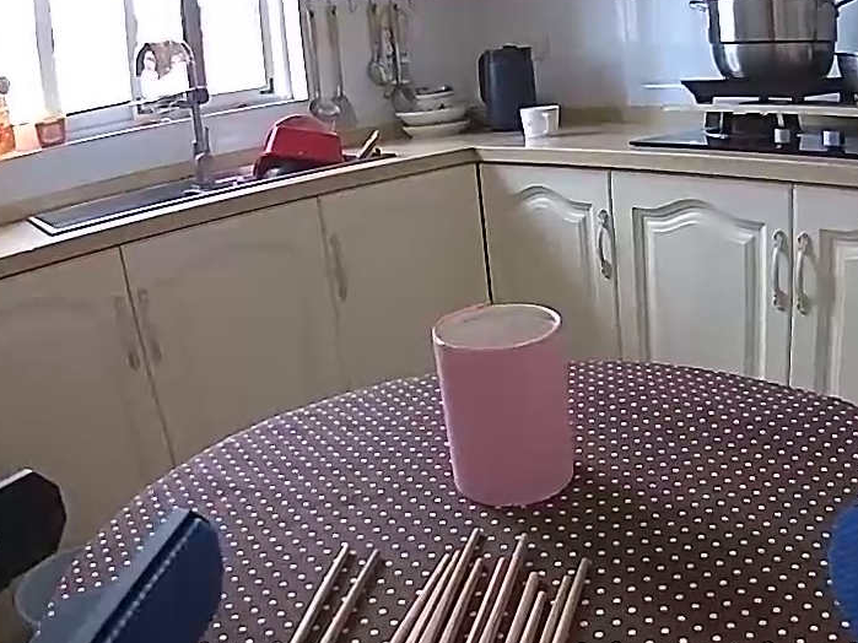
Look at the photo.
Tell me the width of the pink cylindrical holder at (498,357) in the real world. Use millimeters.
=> Approx. 79 millimeters.
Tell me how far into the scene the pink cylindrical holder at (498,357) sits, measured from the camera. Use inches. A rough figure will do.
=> Approx. 18 inches.
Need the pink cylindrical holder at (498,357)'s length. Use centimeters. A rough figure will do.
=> Approx. 14 centimeters.
